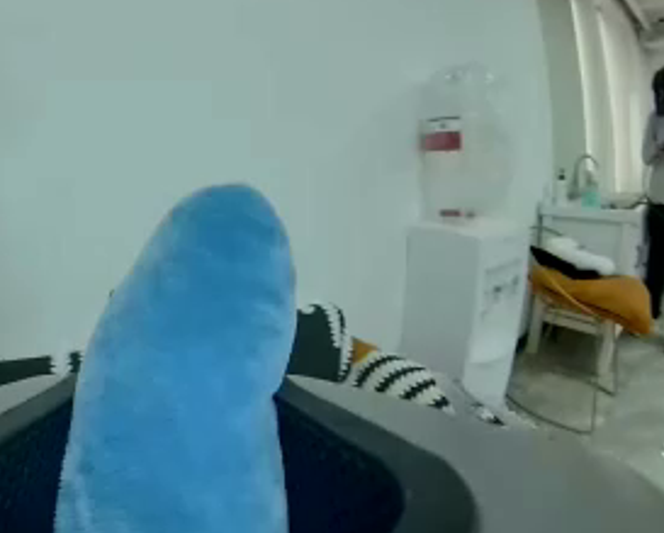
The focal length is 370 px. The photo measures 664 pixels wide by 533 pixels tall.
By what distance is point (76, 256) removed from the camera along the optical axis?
0.660 meters

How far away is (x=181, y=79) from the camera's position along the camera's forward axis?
2.408ft

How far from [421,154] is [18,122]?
1218 millimetres

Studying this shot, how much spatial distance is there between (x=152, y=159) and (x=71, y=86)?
0.806 ft

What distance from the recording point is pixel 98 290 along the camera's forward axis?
70.7 centimetres

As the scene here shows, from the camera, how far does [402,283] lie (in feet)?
4.468

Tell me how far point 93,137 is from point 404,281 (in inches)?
42.88

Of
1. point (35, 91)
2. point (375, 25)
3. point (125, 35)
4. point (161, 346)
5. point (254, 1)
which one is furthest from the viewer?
point (375, 25)

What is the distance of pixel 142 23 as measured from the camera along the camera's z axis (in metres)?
0.645

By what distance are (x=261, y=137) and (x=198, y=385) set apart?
0.905 meters

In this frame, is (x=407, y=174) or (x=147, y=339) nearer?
(x=147, y=339)

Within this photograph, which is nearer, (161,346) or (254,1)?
(161,346)

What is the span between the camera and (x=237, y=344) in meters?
0.087

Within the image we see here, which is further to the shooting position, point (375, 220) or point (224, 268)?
point (375, 220)

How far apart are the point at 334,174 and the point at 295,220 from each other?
0.611ft

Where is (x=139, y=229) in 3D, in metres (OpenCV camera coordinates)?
(-0.417, -0.073, 0.742)

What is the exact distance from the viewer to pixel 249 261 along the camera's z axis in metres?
0.095

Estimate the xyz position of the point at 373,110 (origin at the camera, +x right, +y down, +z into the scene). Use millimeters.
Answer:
(148, -471, 1139)

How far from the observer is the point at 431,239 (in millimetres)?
1252

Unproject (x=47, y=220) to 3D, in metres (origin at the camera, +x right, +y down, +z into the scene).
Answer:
(-0.573, -0.080, 0.603)

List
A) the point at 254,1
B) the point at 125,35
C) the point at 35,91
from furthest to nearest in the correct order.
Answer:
the point at 254,1, the point at 125,35, the point at 35,91

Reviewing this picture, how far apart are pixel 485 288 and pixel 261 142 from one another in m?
0.785

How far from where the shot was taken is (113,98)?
0.641 m
